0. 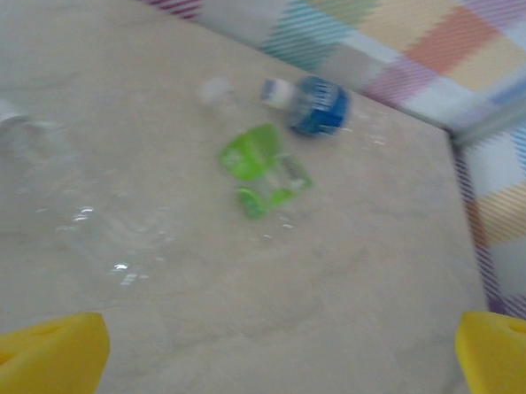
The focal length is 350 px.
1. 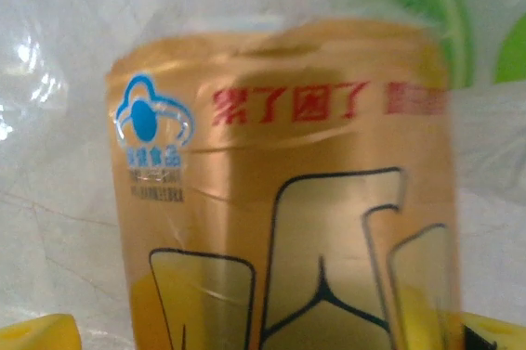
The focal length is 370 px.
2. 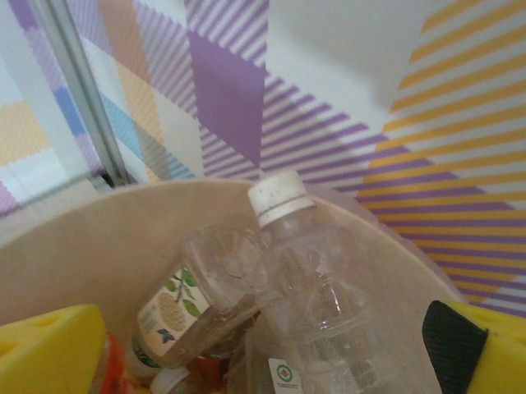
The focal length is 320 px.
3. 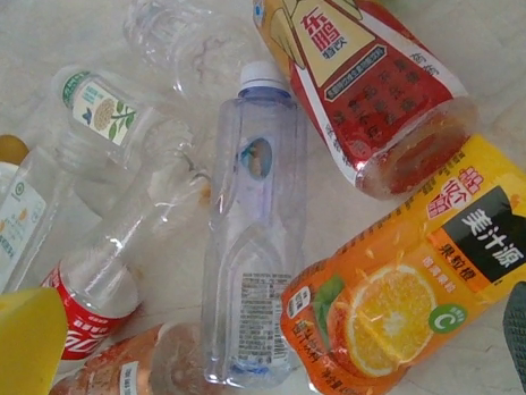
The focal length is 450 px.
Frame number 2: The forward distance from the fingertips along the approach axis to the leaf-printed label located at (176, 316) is three inches.
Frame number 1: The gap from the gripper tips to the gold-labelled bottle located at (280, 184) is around two inches.
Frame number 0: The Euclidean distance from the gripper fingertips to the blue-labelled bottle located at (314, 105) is twelve inches.
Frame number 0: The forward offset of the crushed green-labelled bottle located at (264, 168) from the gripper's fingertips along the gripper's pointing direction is nine inches.
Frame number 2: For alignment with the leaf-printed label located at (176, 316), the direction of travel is left.
